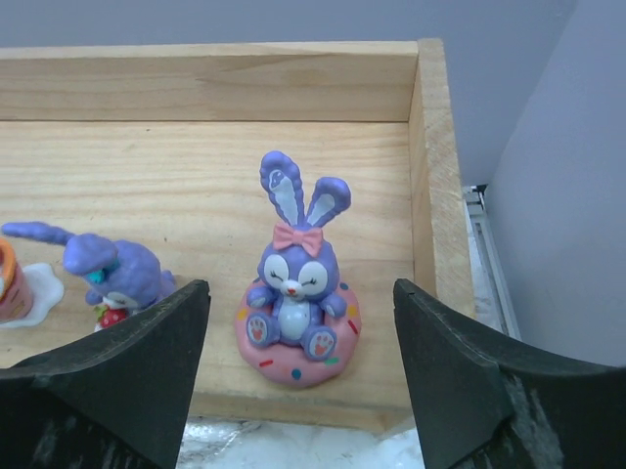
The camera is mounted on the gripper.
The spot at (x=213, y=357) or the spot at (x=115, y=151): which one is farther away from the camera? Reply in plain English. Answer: The spot at (x=115, y=151) lies farther out.
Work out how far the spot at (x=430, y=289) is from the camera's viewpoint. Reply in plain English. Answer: The spot at (x=430, y=289) sits about 16.2cm away.
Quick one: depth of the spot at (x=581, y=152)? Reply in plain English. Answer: It's roughly 45.3cm from the lens.
